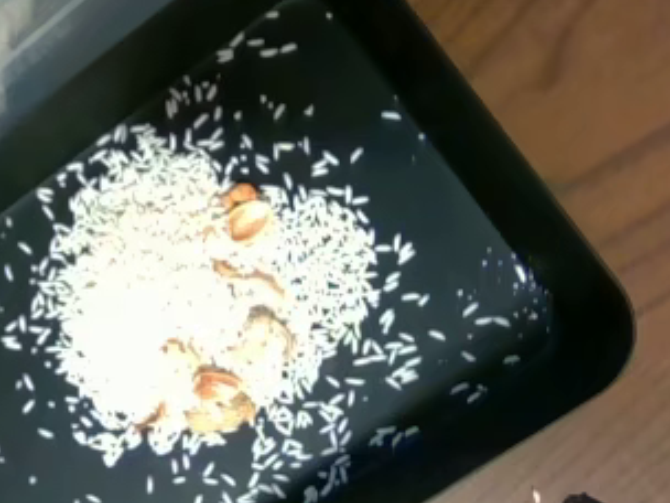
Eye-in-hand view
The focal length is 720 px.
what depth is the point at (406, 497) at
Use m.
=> Roughly 0.257 metres.
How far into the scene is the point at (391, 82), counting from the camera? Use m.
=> Roughly 0.280 metres.
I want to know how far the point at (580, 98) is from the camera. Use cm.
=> Roughly 28.6 centimetres.
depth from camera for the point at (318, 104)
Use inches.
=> Roughly 11.1 inches.
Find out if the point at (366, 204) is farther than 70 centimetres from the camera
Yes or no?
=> No.
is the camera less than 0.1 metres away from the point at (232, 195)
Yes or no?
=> No.
